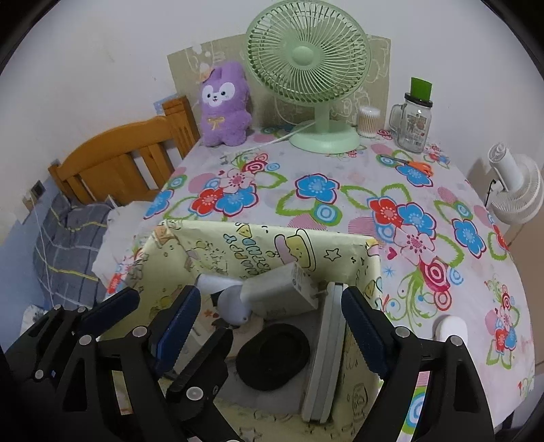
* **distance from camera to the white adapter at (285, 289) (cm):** 16
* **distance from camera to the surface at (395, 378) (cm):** 5
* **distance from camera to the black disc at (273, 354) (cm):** 16
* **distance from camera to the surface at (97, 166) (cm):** 62
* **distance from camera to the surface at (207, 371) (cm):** 8
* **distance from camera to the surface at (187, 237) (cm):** 19
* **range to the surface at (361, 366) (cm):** 10
